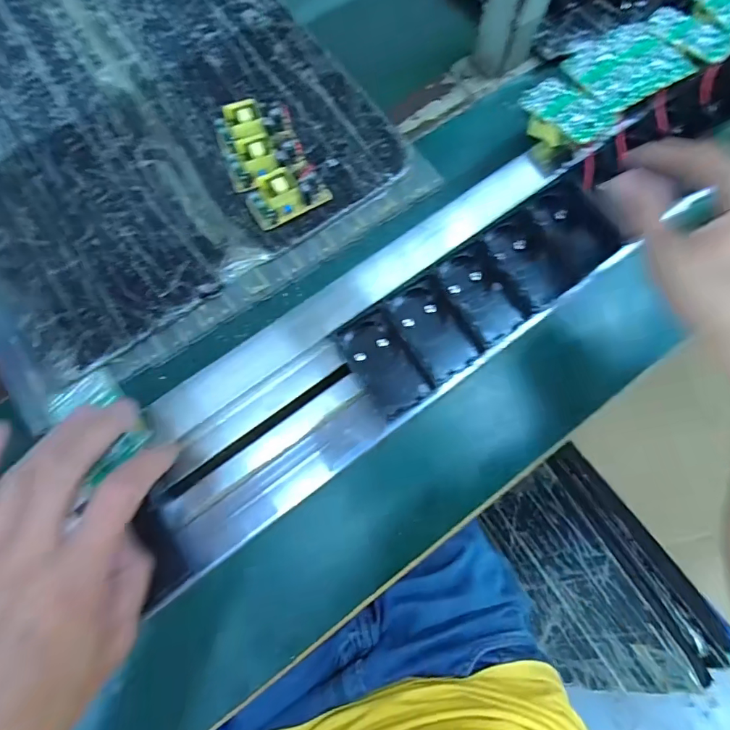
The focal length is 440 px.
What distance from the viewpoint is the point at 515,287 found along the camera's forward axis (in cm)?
30.7

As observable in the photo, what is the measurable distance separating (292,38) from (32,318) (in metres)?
0.351

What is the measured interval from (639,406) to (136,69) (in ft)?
1.949

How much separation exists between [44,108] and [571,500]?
2.887ft

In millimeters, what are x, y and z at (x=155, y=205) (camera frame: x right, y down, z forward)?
(-182, -139, 383)

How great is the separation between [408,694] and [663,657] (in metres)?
0.614

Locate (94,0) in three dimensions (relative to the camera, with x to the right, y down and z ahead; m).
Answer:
(-0.270, -0.364, 0.440)

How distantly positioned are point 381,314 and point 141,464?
0.174 m

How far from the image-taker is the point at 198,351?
37.1cm

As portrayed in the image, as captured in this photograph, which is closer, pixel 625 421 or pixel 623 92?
pixel 623 92

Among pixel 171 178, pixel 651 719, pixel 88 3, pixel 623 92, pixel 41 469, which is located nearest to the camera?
pixel 41 469

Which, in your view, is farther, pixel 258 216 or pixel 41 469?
pixel 258 216

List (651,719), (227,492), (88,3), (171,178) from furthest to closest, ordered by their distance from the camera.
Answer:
(651,719)
(88,3)
(171,178)
(227,492)

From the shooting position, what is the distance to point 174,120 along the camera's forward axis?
1.326 ft

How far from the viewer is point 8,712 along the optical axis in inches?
7.03

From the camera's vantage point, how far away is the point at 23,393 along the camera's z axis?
0.350m

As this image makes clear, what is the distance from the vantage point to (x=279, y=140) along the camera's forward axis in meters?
0.391

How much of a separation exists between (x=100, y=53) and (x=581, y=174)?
0.454m

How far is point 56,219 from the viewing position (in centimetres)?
37.9

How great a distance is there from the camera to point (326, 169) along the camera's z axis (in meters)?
0.391

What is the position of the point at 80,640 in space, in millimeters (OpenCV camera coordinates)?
(-130, 126, 201)

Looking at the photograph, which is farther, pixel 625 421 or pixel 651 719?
pixel 651 719

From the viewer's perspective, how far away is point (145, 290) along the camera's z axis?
36.2 centimetres
